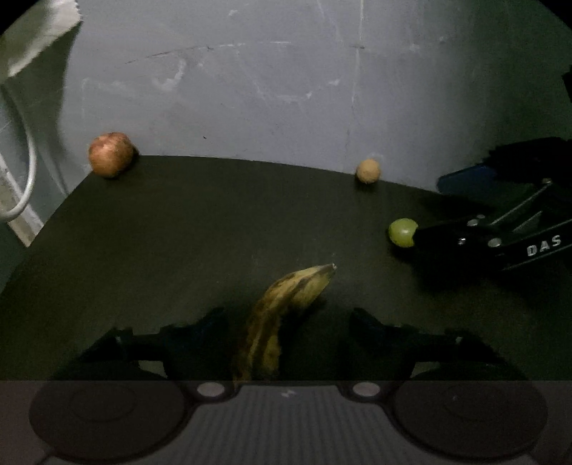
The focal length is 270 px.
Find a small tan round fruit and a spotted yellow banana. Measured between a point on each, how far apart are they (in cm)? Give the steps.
Small tan round fruit: at (368, 171), depth ≈ 25.8 cm
Spotted yellow banana: at (282, 307), depth ≈ 15.3 cm
Gap across the image ≈ 14.2 cm
Depth gap = 25.8 − 15.3 = 10.5 cm
Distance = √(gap across the image² + depth gap²) = √(14.2² + 10.5²) = 17.7 cm
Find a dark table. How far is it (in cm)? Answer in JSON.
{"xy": [186, 229], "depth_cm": 23.1}
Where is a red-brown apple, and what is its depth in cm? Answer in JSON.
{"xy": [109, 154], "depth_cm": 26.0}
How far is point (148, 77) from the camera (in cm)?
23.0
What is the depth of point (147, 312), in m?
0.178
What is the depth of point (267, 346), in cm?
13.7
